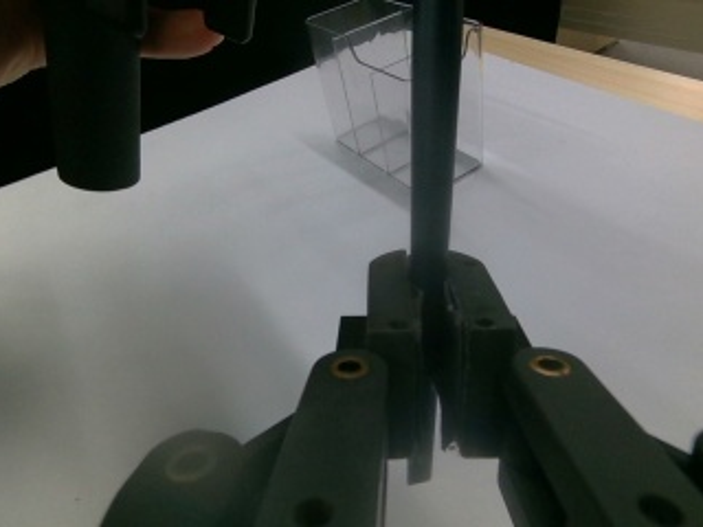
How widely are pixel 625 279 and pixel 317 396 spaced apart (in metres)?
0.23

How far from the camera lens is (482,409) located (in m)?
0.07

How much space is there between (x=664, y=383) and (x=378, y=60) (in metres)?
0.26

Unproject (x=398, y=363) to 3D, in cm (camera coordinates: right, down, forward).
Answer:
(0.8, 1.6, 7.5)

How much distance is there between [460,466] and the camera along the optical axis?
194mm

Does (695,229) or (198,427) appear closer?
(198,427)

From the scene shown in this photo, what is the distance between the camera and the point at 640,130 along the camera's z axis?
0.34 meters

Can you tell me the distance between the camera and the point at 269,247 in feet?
1.07

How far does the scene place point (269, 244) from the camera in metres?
0.33

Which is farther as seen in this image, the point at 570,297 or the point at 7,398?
the point at 7,398

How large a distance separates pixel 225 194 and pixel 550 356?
35.1 cm

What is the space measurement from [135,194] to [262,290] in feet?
0.64

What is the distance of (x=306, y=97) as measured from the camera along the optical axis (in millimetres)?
488

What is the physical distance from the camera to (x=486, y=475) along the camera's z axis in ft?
0.62

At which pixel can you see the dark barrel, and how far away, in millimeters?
(436, 154), 80 millimeters

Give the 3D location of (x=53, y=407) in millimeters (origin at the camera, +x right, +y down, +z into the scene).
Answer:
(-159, 77, 266)

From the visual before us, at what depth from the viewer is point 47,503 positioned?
22.5cm

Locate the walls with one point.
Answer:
(400,99)

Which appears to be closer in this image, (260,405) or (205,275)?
(260,405)
